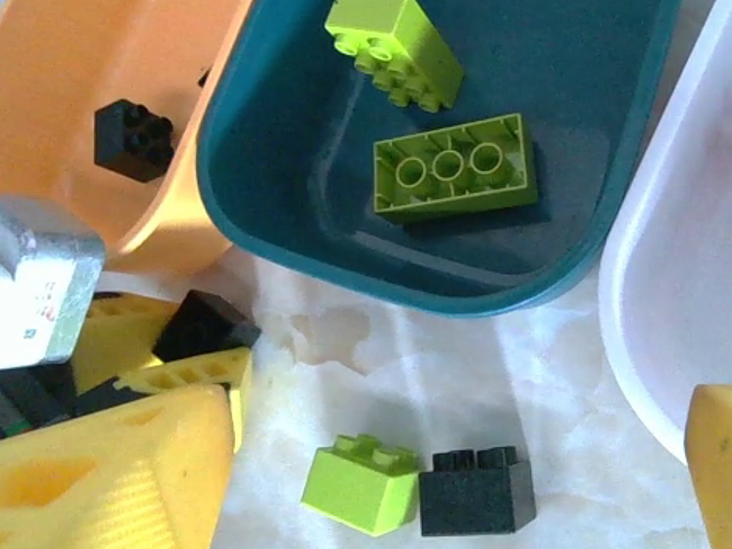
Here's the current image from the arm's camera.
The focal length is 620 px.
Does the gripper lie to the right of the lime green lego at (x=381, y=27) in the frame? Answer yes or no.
yes
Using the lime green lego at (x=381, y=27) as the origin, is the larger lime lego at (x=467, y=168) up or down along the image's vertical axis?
down
